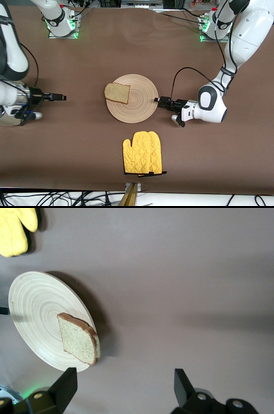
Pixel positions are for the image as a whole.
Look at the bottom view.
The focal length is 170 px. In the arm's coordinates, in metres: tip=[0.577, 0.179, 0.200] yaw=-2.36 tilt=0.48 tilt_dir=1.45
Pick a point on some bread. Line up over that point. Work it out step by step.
Bread: pixel (77, 338)
Going straight down, the gripper lands at: (169, 304)
Error right in the image ≈ -0.212 m
Error up in the image ≈ -0.104 m
Image right, in the arm's axes = (cos(yaw), sin(yaw)) = (cos(-2.36), sin(-2.36)) = (-0.710, -0.704)
Image up, in the arm's axes = (-sin(yaw), cos(yaw)) = (0.704, -0.710)
Move = error right × image right + error up × image up = -0.212 × (-0.710, -0.704) + (-0.104) × (0.704, -0.710) = (0.077, 0.223) m
New position = tip + move = (0.577, 0.179) + (0.077, 0.223) = (0.654, 0.402) m
Length of the move = √(0.077² + 0.223²) = 0.236 m
Lined up before moving (within 0.02 m)? 0.236 ≥ 0.02, so no
